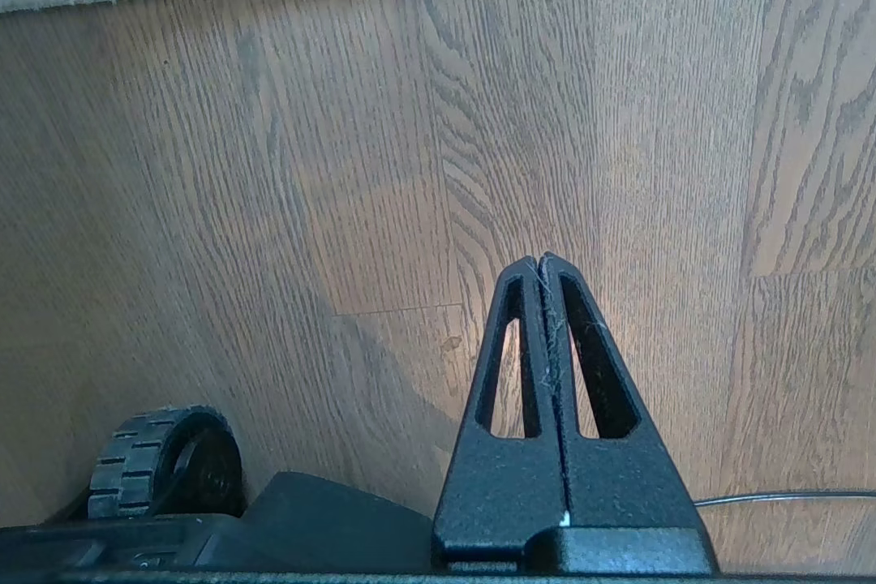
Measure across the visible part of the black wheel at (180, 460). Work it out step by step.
Physical span ≈ 12.4 cm
Opposite edges: (97, 463), (240, 459)
Span in the image = sqrt((240 - 97)^2 + (463 - 459)^2) = 143 px
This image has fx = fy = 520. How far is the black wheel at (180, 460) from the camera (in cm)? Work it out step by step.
Depth = focal length * physical span / span in the image = 520 * 12.4 / 143 = 45.1 cm
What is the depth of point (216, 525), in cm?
35.9
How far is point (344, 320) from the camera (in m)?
0.49
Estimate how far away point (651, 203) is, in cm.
43.4
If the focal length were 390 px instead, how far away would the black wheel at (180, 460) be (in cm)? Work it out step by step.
Depth = focal length * physical span / span in the image = 390 * 12.4 / 143 = 33.8 cm
